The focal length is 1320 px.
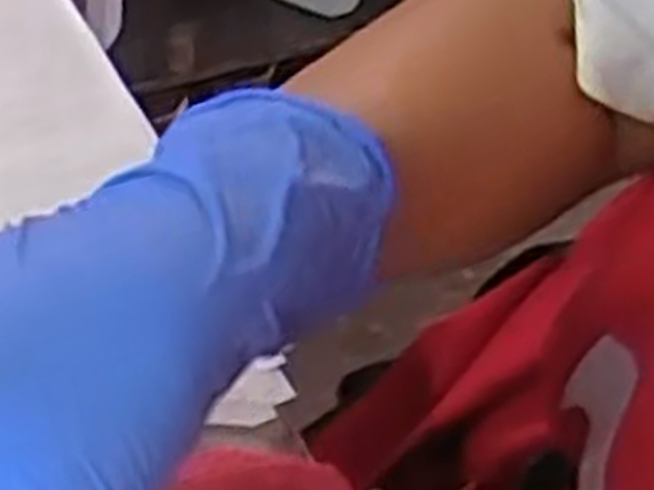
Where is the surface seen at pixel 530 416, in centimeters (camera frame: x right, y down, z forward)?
(7.2, 6.1, 48.4)

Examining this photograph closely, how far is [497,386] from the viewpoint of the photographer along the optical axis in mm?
490

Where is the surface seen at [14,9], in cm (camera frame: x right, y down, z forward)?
(-10.9, -8.2, 45.3)

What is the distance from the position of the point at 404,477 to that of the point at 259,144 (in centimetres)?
22.8

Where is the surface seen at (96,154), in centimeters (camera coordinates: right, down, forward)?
(-7.5, -3.0, 43.0)

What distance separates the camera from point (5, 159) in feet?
1.395

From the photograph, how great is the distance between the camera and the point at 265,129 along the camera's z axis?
28.0cm

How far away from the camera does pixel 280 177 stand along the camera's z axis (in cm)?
27.0

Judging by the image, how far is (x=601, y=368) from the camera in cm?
39.1

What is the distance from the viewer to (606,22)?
348 millimetres

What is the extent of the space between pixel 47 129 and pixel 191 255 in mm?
203

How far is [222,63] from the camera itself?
0.907 m

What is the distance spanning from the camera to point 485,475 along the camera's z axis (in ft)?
1.554

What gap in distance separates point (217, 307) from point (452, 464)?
25.1 centimetres

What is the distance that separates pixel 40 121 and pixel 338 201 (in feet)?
0.613

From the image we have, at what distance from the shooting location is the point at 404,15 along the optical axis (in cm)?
36.3
